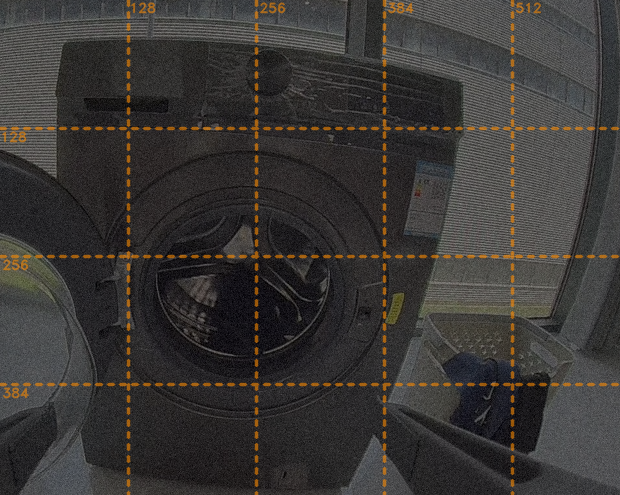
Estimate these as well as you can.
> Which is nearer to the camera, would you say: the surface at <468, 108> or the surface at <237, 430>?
surface at <237, 430>
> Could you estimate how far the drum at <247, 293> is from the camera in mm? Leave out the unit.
550
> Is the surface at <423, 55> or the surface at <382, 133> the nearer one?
surface at <382, 133>
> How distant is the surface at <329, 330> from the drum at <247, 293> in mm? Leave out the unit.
147
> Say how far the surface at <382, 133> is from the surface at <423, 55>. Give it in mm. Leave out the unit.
1022
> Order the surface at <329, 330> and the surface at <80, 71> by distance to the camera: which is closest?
surface at <80, 71>
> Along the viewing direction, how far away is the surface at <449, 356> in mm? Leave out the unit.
735
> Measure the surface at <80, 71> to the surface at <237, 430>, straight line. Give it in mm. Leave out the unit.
651
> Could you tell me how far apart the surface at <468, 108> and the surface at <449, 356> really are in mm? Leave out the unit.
1060
